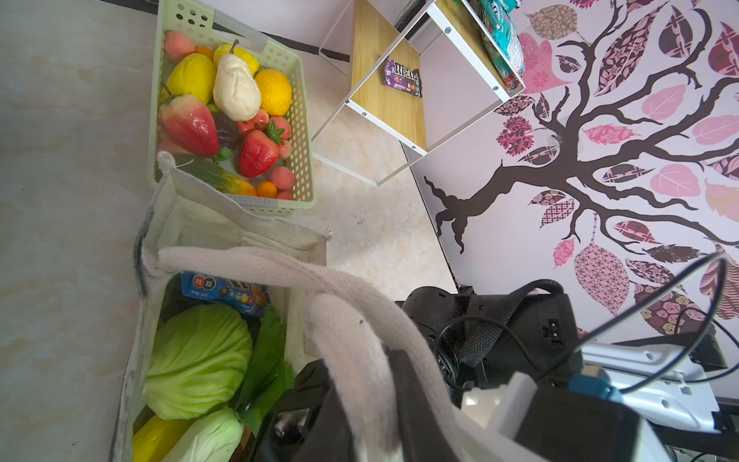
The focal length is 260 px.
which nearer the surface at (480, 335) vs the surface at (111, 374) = The surface at (480, 335)
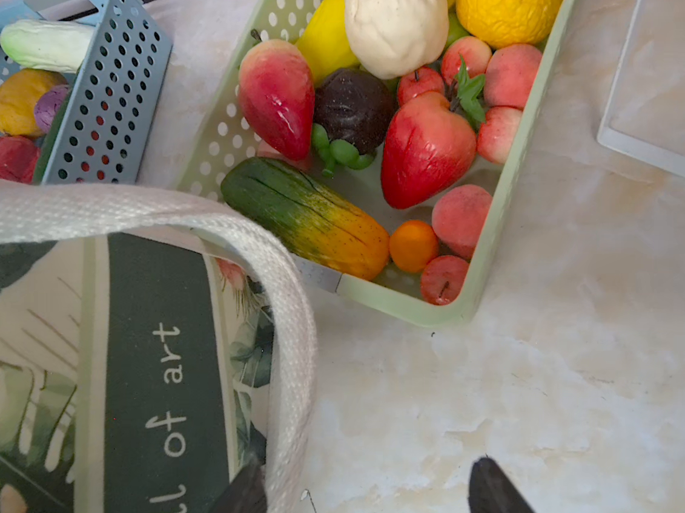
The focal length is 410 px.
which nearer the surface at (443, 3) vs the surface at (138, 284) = The surface at (138, 284)
